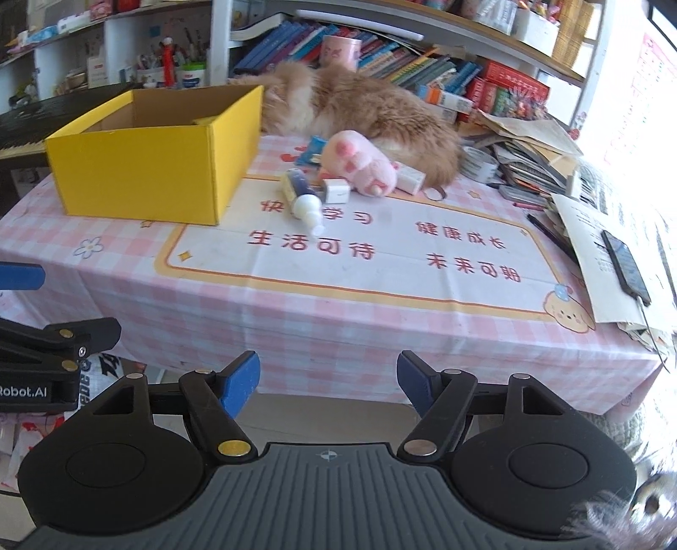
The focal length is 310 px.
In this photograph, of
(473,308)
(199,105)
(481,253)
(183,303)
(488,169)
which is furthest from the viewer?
(488,169)

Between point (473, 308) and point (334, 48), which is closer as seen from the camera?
point (473, 308)

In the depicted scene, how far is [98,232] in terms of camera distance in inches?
11.88

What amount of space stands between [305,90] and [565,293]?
1.857 ft

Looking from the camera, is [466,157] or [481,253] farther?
[466,157]

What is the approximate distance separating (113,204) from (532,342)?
0.500m

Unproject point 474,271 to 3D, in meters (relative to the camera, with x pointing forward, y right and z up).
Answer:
(0.344, 0.173, 0.011)

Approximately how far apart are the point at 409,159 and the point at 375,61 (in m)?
0.392

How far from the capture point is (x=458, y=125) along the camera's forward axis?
691 millimetres

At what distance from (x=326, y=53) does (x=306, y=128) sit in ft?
0.794

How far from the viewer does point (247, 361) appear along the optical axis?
11.4 centimetres

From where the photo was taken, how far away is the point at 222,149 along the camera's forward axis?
29.7 cm

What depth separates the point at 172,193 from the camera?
0.984 ft

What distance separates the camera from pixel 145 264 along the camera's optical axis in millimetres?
281

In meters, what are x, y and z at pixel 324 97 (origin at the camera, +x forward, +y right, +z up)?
(0.533, -0.005, 0.354)

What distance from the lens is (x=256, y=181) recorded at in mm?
414

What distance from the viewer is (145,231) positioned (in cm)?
31.3

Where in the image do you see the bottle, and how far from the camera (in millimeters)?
[301,202], 339 millimeters
